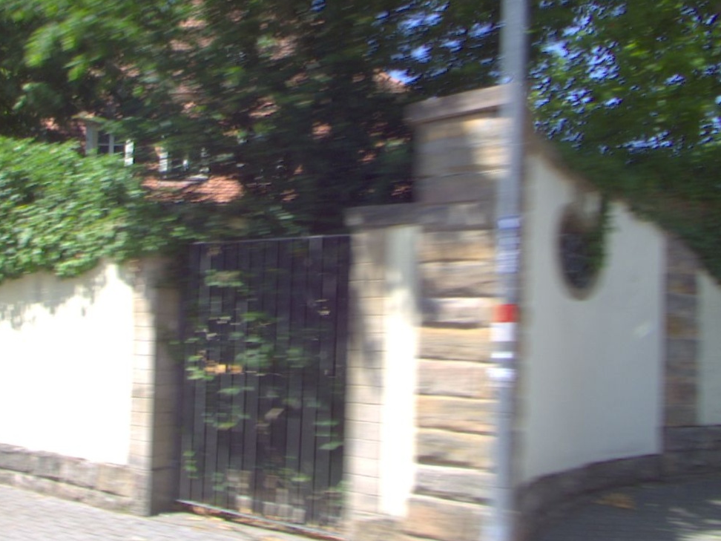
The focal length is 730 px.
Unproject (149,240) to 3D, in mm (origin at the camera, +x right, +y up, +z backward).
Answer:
(-1677, 231, -5639)

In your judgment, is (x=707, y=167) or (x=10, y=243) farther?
(x=707, y=167)

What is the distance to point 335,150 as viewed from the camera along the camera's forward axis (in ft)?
19.1

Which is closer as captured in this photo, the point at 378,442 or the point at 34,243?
the point at 378,442

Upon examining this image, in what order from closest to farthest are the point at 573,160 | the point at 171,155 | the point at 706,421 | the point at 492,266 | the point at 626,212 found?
the point at 492,266 → the point at 171,155 → the point at 573,160 → the point at 626,212 → the point at 706,421

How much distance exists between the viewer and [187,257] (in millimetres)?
5929

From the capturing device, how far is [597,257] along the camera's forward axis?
683cm

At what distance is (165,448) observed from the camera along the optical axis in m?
5.77

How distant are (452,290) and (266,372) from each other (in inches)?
69.4

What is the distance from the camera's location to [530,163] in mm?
4769

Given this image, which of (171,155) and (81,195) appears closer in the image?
(171,155)

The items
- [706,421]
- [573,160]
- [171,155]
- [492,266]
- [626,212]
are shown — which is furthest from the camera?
[706,421]

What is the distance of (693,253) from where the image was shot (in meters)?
7.91

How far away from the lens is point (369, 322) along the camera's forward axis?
15.8 feet

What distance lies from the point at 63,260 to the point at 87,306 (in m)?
0.46

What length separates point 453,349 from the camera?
4.51m

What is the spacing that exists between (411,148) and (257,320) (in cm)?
190

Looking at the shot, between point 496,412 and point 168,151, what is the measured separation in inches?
126

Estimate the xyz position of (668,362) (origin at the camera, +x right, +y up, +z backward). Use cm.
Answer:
(296, -89, -763)

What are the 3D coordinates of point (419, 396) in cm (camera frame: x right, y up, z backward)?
(35, -75, -458)

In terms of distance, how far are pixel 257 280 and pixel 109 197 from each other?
1605 millimetres

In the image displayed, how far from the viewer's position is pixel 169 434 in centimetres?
582

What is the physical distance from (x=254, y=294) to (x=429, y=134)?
2.06m
